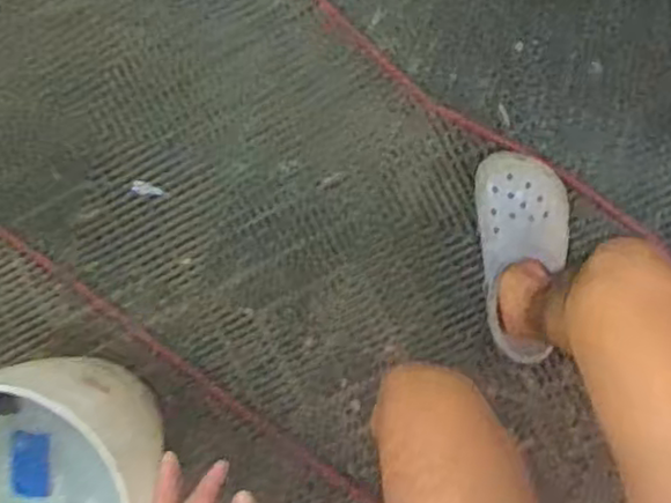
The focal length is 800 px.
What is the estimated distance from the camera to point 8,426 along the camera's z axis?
1083 millimetres

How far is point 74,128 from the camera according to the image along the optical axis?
118.1 centimetres

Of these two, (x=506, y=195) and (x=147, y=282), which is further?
(x=147, y=282)

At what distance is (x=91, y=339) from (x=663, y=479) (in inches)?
34.91

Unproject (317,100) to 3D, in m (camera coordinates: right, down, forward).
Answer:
(-0.026, -0.219, 1.142)

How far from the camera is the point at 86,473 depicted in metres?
1.161

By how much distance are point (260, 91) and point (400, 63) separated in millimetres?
204

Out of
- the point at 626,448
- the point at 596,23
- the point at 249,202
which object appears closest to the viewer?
the point at 626,448

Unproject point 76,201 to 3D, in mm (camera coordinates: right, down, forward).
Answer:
(-396, -76, 1200)

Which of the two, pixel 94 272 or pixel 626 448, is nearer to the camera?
pixel 626 448

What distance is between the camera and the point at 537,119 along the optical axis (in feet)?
3.643

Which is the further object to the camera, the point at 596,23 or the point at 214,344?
the point at 214,344

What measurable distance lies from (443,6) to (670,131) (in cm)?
35.3

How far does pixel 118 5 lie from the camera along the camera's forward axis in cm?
114.6

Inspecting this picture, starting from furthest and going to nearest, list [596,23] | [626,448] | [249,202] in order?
[249,202] → [596,23] → [626,448]

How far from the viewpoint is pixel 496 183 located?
1082 mm

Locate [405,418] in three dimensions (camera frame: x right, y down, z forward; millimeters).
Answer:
(63, 151, 732)

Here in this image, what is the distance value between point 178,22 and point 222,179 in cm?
23.5

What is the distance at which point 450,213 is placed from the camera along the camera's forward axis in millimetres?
1152

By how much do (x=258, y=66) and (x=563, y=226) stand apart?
481mm

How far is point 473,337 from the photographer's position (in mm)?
1178

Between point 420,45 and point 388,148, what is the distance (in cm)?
14.9

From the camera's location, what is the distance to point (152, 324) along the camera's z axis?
1212 mm
